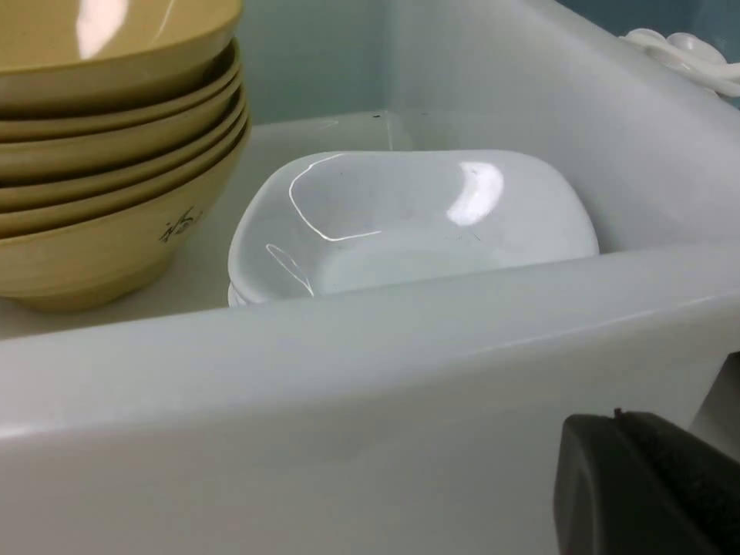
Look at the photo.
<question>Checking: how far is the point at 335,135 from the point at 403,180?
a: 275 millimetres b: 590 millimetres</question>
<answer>a</answer>
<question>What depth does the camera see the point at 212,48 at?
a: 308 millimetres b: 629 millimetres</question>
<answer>a</answer>
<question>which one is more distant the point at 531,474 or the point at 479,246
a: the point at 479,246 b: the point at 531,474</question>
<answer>a</answer>
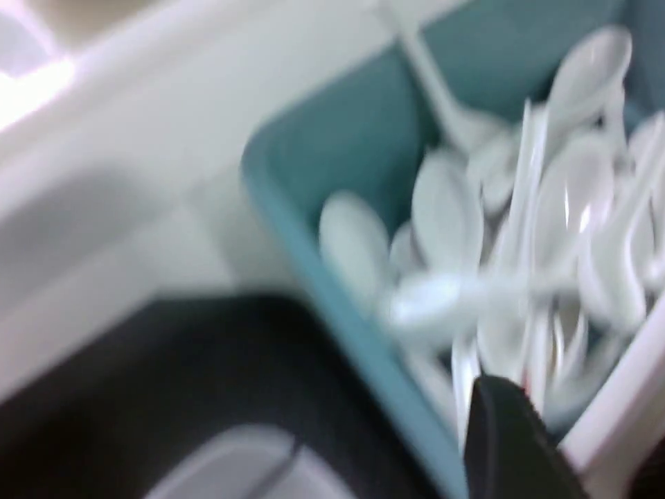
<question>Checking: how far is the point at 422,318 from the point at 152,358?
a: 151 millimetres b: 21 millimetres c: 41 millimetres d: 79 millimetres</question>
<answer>a</answer>
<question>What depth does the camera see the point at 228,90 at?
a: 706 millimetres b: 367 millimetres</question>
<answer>b</answer>
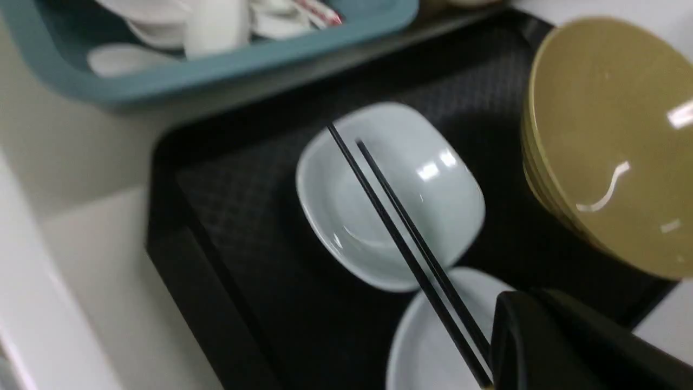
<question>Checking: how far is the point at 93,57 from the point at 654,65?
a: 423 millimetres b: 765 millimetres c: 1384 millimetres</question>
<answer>a</answer>
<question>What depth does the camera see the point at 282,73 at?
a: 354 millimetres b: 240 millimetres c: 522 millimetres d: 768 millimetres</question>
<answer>a</answer>
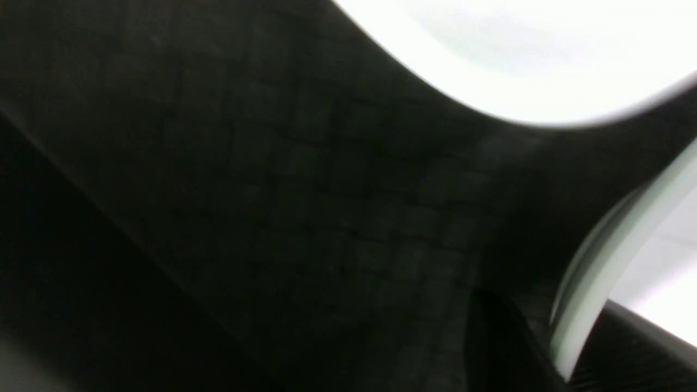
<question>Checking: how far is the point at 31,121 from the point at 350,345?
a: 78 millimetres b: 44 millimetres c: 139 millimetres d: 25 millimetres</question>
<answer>a</answer>
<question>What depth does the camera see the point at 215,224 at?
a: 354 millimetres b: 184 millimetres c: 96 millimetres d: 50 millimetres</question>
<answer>c</answer>
